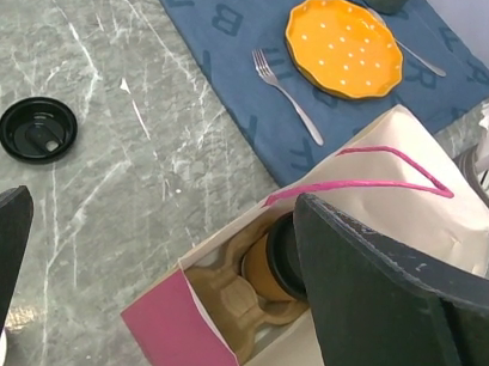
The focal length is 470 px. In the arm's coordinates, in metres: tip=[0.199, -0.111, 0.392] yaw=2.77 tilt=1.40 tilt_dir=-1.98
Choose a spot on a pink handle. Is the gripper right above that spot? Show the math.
Pink handle: pixel (374, 184)
Going straight down, the gripper lands at: (86, 343)
Error right in the image ≈ 0.190 m
Error up in the image ≈ 0.092 m
Image right, in the arm's axes = (cos(yaw), sin(yaw)) = (cos(2.77), sin(2.77)) = (-0.932, 0.363)
Image up, in the arm's axes = (-sin(yaw), cos(yaw)) = (-0.363, -0.932)
Move = error right × image right + error up × image up = 0.190 × (-0.932, 0.363) + 0.092 × (-0.363, -0.932) = (-0.210, -0.017) m
Goal = tip + move = (0.199, -0.111) + (-0.210, -0.017) = (-0.011, -0.128) m
Length of the move = √((-0.210)² + (-0.017)²) = 0.211 m
Lined up (within 0.02 m)? 0.211 ≥ 0.02, so no
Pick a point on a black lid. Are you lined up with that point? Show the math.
Black lid: pixel (36, 127)
Going straight down, the gripper lands at: (86, 343)
Error right in the image ≈ -0.086 m
Error up in the image ≈ 0.237 m
Image right, in the arm's axes = (cos(yaw), sin(yaw)) = (cos(2.77), sin(2.77)) = (-0.932, 0.363)
Image up, in the arm's axes = (-sin(yaw), cos(yaw)) = (-0.363, -0.932)
Move = error right × image right + error up × image up = -0.086 × (-0.932, 0.363) + 0.237 × (-0.363, -0.932) = (-0.006, -0.252) m
Goal = tip + move = (0.199, -0.111) + (-0.006, -0.252) = (0.193, -0.363) m
Length of the move = √((-0.006)² + (-0.252)²) = 0.252 m
Lined up (within 0.02 m)? 0.252 ≥ 0.02, so no
